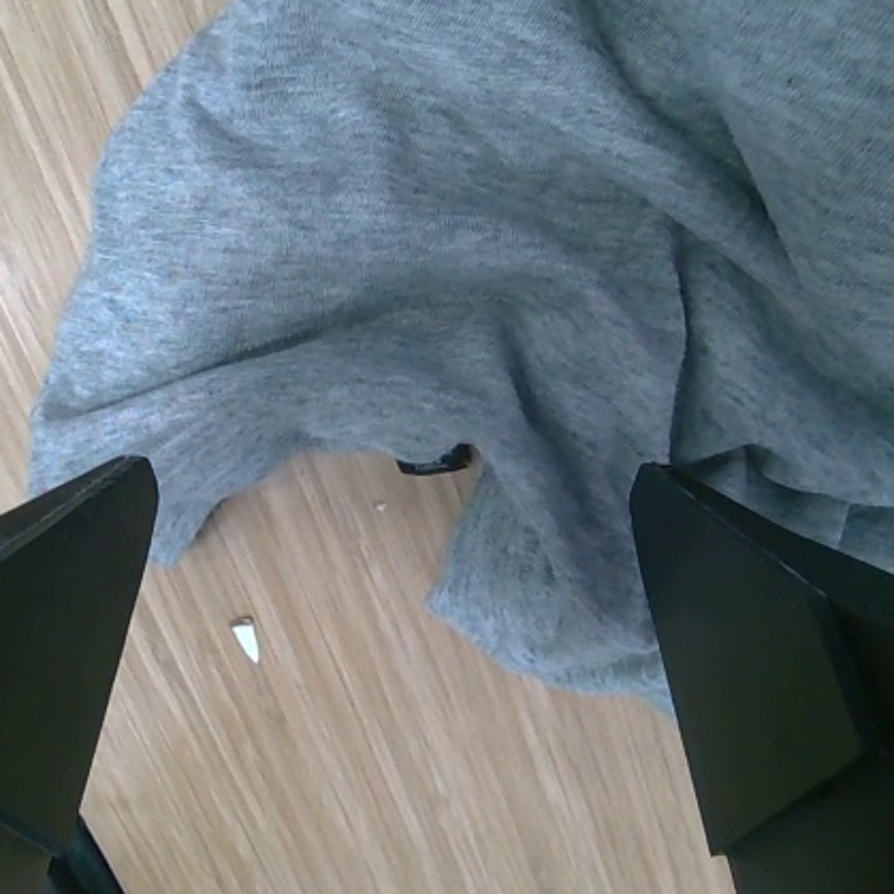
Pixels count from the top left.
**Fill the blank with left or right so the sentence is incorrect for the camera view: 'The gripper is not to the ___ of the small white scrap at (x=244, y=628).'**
right

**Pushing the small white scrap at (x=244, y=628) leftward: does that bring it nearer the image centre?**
no

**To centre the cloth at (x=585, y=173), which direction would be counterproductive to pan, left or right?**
left

